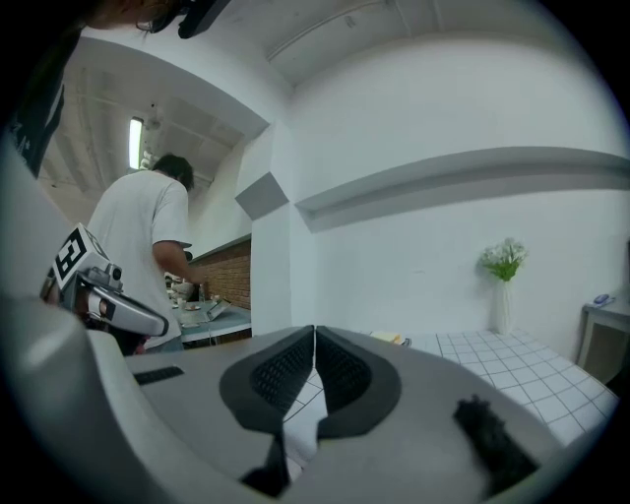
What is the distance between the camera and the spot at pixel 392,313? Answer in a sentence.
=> The spot at pixel 392,313 has a depth from the camera of 0.617 meters.
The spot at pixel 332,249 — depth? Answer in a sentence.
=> From where the picture was taken, the spot at pixel 332,249 is about 0.841 meters away.
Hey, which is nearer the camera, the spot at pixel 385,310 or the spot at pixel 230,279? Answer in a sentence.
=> Of the spot at pixel 385,310 and the spot at pixel 230,279, the lower depth value goes to the spot at pixel 385,310.
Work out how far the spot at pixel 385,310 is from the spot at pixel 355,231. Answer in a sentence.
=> The real-world distance between the spot at pixel 385,310 and the spot at pixel 355,231 is approximately 0.422 meters.
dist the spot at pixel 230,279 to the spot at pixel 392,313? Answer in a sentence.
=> distance from the spot at pixel 230,279 to the spot at pixel 392,313 is roughly 1.621 meters
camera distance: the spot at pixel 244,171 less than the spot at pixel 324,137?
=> no
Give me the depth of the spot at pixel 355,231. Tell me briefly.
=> The depth of the spot at pixel 355,231 is 0.770 meters.
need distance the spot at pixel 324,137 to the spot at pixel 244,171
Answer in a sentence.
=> As the crow flies, the spot at pixel 324,137 to the spot at pixel 244,171 is 0.592 meters.
